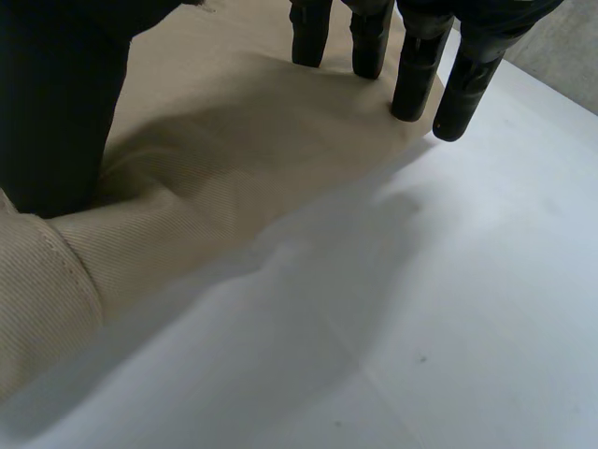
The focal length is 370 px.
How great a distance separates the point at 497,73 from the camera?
1.548 ft

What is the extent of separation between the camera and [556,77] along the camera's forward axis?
0.495m

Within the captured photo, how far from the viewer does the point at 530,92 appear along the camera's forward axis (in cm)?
45.0

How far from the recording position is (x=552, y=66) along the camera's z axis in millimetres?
495

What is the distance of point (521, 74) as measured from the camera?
50.1cm

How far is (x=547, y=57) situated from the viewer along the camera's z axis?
0.497 m

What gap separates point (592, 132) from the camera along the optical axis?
413 millimetres

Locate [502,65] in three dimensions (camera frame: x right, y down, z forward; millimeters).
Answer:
(286, -216, 506)

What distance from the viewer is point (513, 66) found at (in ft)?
1.697

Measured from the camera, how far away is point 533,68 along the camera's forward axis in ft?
1.681
